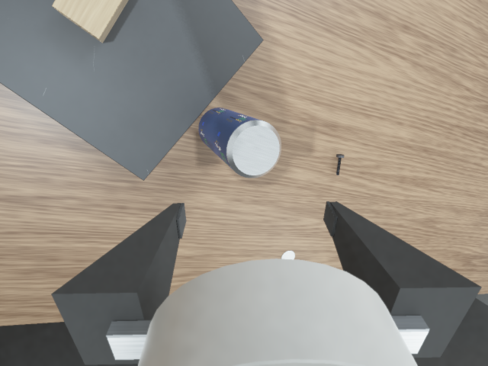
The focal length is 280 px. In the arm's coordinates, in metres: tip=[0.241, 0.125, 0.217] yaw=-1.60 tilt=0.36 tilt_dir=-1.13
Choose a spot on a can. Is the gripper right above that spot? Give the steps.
Can: at (241, 141)
Spot straight below the gripper: (190, 139)
Gap right in the image ≈ 0.022 m
Gap up in the image ≈ 0.022 m
Image right, in the arm's axes = (cos(yaw), sin(yaw)) = (cos(-1.60), sin(-1.60)) = (-0.029, -1.000)
Image up, in the arm's axes = (-sin(yaw), cos(yaw)) = (1.000, -0.029)
Move = gap right × image right + gap up × image up = 0.022 × (-0.029, -1.000) + 0.022 × (1.000, -0.029) = (0.021, -0.023) m
Goal = tip + move = (0.241, 0.125) + (0.021, -0.023) = (0.262, 0.102) m
Length of the move = √(0.021² + (-0.023)²) = 0.031 m
Lined up (within 0.02 m)? 0.031 ≥ 0.02, so no
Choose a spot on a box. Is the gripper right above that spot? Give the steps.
Box: at (125, 72)
Spot straight below the gripper: (190, 139)
Gap right in the image ≈ -0.066 m
Gap up in the image ≈ 0.079 m
Image right, in the arm's axes = (cos(yaw), sin(yaw)) = (cos(-1.60), sin(-1.60)) = (-0.029, -1.000)
Image up, in the arm's axes = (-sin(yaw), cos(yaw)) = (1.000, -0.029)
Move = gap right × image right + gap up × image up = -0.066 × (-0.029, -1.000) + 0.079 × (1.000, -0.029) = (0.081, 0.064) m
Goal = tip + move = (0.241, 0.125) + (0.081, 0.064) = (0.322, 0.189) m
Length of the move = √(0.081² + 0.064²) = 0.103 m
Lined up (within 0.02 m)? 0.103 ≥ 0.02, so no
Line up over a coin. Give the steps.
Coin: at (288, 255)
Spot straight below the gripper: (190, 139)
Gap right in the image ≈ 0.153 m
Gap up in the image ≈ -0.207 m
Image right, in the arm's axes = (cos(yaw), sin(yaw)) = (cos(-1.60), sin(-1.60)) = (-0.029, -1.000)
Image up, in the arm's axes = (-sin(yaw), cos(yaw)) = (1.000, -0.029)
Move = gap right × image right + gap up × image up = 0.153 × (-0.029, -1.000) + (-0.207) × (1.000, -0.029) = (-0.211, -0.147) m
Goal = tip + move = (0.241, 0.125) + (-0.211, -0.147) = (0.030, -0.022) m
Length of the move = √((-0.211)² + (-0.147)²) = 0.257 m
Lined up before the move (within 0.02 m)? 0.257 ≥ 0.02, so no
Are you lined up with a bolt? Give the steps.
Bolt: at (338, 162)
Spot straight below the gripper: (190, 139)
Gap right in the image ≈ 0.230 m
Gap up in the image ≈ -0.050 m
Image right, in the arm's axes = (cos(yaw), sin(yaw)) = (cos(-1.60), sin(-1.60)) = (-0.029, -1.000)
Image up, in the arm's axes = (-sin(yaw), cos(yaw)) = (1.000, -0.029)
Move = gap right × image right + gap up × image up = 0.230 × (-0.029, -1.000) + (-0.050) × (1.000, -0.029) = (-0.057, -0.229) m
Goal = tip + move = (0.241, 0.125) + (-0.057, -0.229) = (0.184, -0.104) m
Length of the move = √((-0.057)² + (-0.229)²) = 0.236 m
Lined up (within 0.02 m)? 0.236 ≥ 0.02, so no
